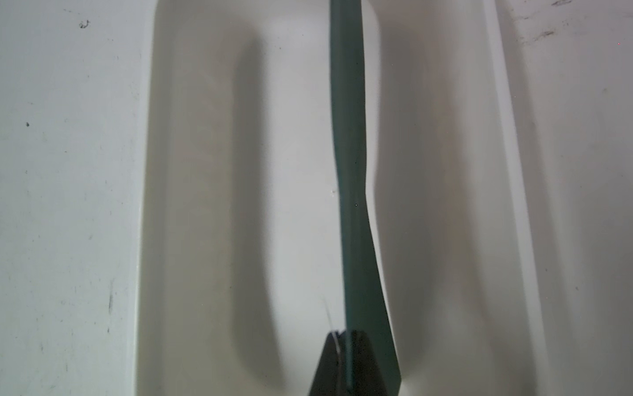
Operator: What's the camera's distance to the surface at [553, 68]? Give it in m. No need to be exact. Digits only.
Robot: 0.18
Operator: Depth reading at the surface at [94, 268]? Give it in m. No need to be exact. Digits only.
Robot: 0.21
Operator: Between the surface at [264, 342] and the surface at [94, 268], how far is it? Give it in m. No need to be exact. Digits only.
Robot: 0.12
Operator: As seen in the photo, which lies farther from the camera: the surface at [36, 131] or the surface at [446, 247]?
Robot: surface at [36, 131]
